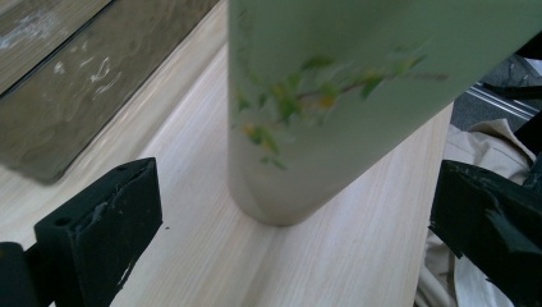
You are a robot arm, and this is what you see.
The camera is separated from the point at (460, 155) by 11 inches.
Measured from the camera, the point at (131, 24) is 8 inches away.
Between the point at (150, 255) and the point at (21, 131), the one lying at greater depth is the point at (150, 255).
